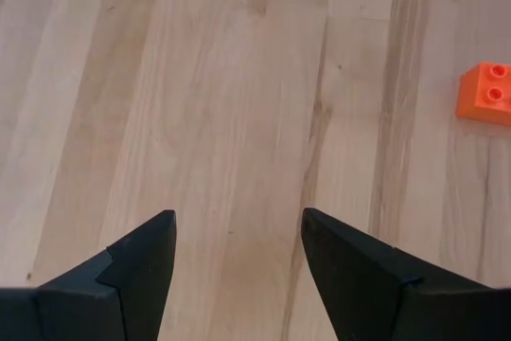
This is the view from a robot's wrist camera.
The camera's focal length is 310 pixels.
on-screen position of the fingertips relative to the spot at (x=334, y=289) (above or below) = above
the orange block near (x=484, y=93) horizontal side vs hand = right
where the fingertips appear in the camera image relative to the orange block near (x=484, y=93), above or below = below
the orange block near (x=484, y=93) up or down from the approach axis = up
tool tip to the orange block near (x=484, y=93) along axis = 10.2 centimeters
